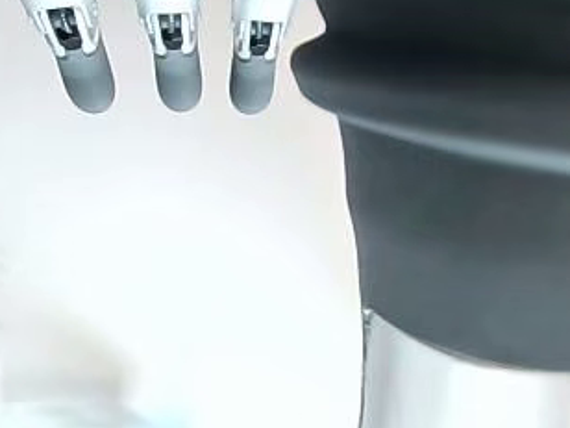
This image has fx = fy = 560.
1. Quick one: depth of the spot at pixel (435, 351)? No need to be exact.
The camera is 8 centimetres from the spot at pixel (435, 351).
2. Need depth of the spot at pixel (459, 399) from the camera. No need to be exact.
Approximately 8 centimetres.
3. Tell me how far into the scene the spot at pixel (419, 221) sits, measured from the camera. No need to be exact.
Close to 8 centimetres.
